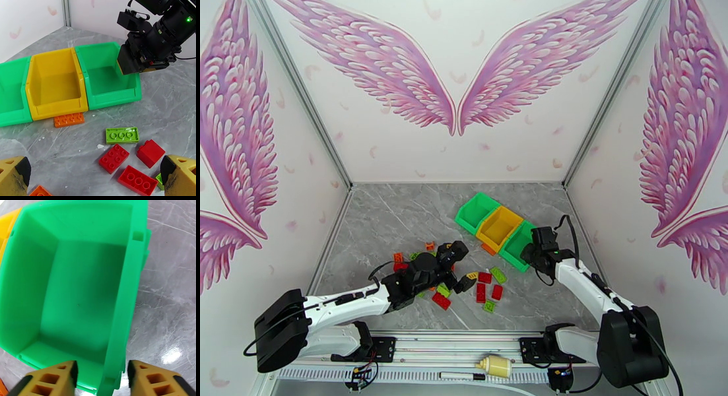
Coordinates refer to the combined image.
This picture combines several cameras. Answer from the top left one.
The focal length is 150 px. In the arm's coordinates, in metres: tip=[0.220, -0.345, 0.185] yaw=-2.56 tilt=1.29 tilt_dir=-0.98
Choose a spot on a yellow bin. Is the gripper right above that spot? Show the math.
Yellow bin: pixel (58, 109)
Going straight down, the gripper lands at: (98, 195)
Gap right in the image ~ -0.080 m
Gap up in the image ~ 0.160 m
Image right, in the arm's axes = (cos(yaw), sin(yaw)) = (cos(-2.56), sin(-2.56)) = (-0.836, -0.549)
Image up, in the arm's axes = (-sin(yaw), cos(yaw)) = (0.549, -0.836)
Move = gap right * image right + gap up * image up = -0.080 * (-0.836, -0.549) + 0.160 * (0.549, -0.836) = (0.155, -0.090) m
Target = tip + move = (0.220, -0.345) + (0.155, -0.090) = (0.375, -0.435) m
Length of the move = sqrt(0.155**2 + (-0.090)**2) = 0.179 m
Lined up (within 0.02 m)? 0.179 >= 0.02, so no
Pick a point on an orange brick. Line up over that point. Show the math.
Orange brick: pixel (69, 119)
Going straight down, the gripper lands at: (98, 195)
Gap right in the image ~ -0.061 m
Gap up in the image ~ 0.157 m
Image right, in the arm's axes = (cos(yaw), sin(yaw)) = (cos(-2.56), sin(-2.56)) = (-0.836, -0.549)
Image up, in the arm's axes = (-sin(yaw), cos(yaw)) = (0.549, -0.836)
Move = gap right * image right + gap up * image up = -0.061 * (-0.836, -0.549) + 0.157 * (0.549, -0.836) = (0.137, -0.098) m
Target = tip + move = (0.220, -0.345) + (0.137, -0.098) = (0.357, -0.443) m
Length of the move = sqrt(0.137**2 + (-0.098)**2) = 0.168 m
Already lined up (within 0.02 m)? 0.168 >= 0.02, so no
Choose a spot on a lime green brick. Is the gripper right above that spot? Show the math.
Lime green brick: pixel (122, 135)
Going straight down, the gripper lands at: (98, 195)
Gap right in the image ~ 0.046 m
Gap up in the image ~ 0.119 m
Image right, in the arm's axes = (cos(yaw), sin(yaw)) = (cos(-2.56), sin(-2.56)) = (-0.836, -0.549)
Image up, in the arm's axes = (-sin(yaw), cos(yaw)) = (0.549, -0.836)
Move = gap right * image right + gap up * image up = 0.046 * (-0.836, -0.549) + 0.119 * (0.549, -0.836) = (0.027, -0.125) m
Target = tip + move = (0.220, -0.345) + (0.027, -0.125) = (0.247, -0.470) m
Length of the move = sqrt(0.027**2 + (-0.125)**2) = 0.128 m
Lined up (within 0.02 m)? 0.128 >= 0.02, so no
